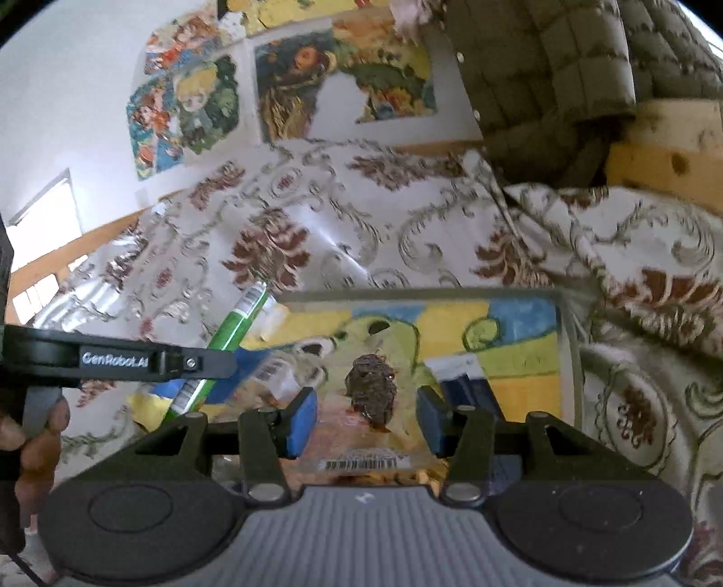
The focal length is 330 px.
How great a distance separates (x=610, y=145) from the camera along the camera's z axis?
0.36 meters

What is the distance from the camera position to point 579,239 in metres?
0.28

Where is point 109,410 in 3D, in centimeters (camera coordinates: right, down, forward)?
(-29.3, 11.1, 28.9)

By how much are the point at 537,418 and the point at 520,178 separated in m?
0.60

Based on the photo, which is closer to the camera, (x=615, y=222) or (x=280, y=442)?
(x=280, y=442)

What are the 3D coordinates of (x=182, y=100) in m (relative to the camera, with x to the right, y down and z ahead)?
(-0.636, -0.737, 0.859)

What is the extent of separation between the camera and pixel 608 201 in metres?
0.31

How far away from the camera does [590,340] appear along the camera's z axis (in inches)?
8.61

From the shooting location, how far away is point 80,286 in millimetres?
470

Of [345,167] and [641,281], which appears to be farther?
[345,167]

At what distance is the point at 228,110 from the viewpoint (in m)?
0.88

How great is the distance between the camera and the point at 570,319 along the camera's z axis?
24.6cm

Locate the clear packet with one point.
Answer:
(371, 393)

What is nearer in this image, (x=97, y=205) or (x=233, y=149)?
(x=233, y=149)

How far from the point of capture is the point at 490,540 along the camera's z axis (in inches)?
1.63

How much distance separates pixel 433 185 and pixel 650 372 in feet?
1.48

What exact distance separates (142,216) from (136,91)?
0.66 m

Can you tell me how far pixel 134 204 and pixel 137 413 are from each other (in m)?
1.19
